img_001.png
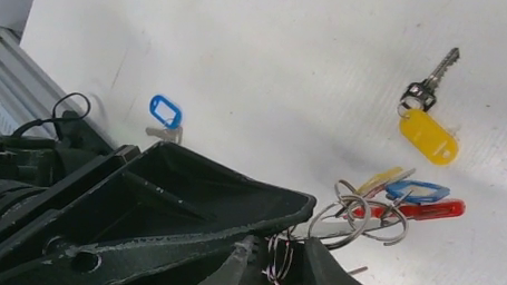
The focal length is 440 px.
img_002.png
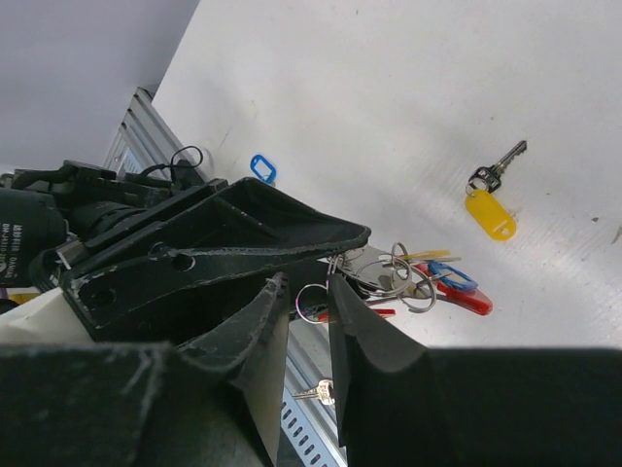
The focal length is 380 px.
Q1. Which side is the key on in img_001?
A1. right

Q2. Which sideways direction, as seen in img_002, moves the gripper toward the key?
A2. right

